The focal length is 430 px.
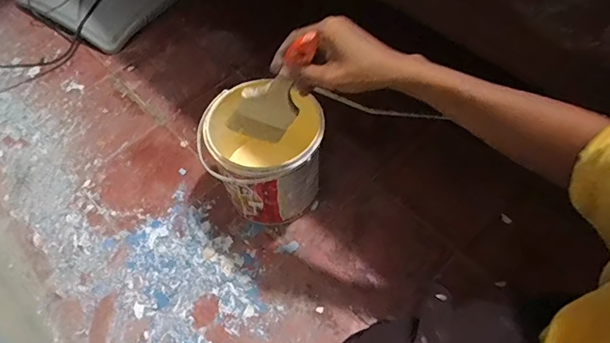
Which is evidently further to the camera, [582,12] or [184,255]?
[184,255]

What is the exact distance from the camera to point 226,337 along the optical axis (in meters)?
0.659

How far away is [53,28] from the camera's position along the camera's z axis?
1.005 meters

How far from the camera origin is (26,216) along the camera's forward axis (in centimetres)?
76.5

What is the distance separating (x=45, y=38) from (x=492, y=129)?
1002mm

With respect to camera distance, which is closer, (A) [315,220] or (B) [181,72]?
(A) [315,220]

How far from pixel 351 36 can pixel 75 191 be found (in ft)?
2.034

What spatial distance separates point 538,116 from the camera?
0.398m

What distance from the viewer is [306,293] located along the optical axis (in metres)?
0.695

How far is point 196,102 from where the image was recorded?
2.943ft

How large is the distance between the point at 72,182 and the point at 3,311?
0.919 ft

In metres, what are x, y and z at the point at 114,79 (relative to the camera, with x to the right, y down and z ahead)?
(-0.416, -0.200, 0.936)

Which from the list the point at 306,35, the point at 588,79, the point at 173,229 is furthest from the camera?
the point at 173,229

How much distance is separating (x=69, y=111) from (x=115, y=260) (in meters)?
0.366

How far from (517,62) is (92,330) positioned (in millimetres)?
719

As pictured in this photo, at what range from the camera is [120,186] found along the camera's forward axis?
799 millimetres

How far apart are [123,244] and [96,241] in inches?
1.91

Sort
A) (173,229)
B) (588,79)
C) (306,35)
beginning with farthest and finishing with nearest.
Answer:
(173,229)
(588,79)
(306,35)

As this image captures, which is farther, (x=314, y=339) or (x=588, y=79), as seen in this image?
(x=314, y=339)

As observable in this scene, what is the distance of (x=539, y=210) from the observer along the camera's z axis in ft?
2.372

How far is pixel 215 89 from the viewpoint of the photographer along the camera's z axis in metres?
0.912

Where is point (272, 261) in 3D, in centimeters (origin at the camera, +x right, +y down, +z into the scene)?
(-5.5, 15.1, 72.2)

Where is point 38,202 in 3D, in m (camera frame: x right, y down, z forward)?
(-0.486, 0.056, 0.782)
